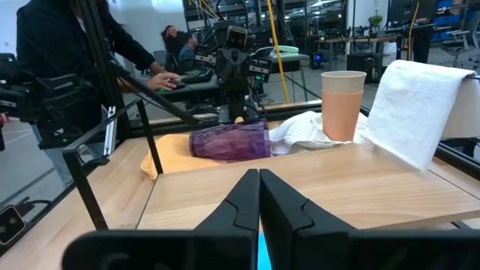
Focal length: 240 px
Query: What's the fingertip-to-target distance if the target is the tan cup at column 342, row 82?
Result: About 40.4 cm.
